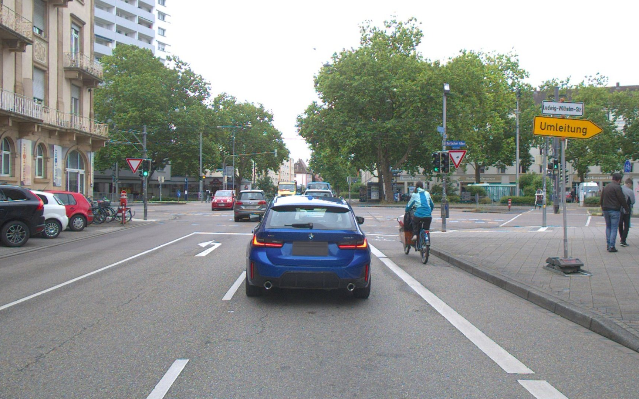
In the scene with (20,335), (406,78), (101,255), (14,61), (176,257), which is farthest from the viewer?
(406,78)

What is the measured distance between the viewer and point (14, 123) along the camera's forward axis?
29.1 m

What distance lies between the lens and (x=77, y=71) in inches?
1390

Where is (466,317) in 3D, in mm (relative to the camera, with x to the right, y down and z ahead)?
(1839, 1408, 7448)

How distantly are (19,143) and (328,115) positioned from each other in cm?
4430

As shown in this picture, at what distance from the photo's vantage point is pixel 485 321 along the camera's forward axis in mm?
7322

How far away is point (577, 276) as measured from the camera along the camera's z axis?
10.1 m

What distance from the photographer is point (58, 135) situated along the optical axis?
3425 cm

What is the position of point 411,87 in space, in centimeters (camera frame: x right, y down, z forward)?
(964, -1120, 6258)

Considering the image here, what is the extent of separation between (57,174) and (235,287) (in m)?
28.5

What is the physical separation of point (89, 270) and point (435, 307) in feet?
24.4

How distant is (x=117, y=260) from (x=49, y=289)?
427 centimetres

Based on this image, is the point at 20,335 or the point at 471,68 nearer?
the point at 20,335

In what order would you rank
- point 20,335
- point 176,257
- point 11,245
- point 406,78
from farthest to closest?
point 406,78
point 11,245
point 176,257
point 20,335

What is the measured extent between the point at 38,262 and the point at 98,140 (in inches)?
1036

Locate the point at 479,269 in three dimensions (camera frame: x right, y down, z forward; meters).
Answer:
(3.17, 1.33, 11.83)

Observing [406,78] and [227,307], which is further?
[406,78]

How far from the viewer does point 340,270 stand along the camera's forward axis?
7698 millimetres

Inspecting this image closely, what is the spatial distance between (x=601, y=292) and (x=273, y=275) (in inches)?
186

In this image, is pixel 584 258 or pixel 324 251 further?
pixel 584 258

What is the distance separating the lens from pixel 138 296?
8904 mm

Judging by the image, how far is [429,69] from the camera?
64089mm

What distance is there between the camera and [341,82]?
65.4 metres
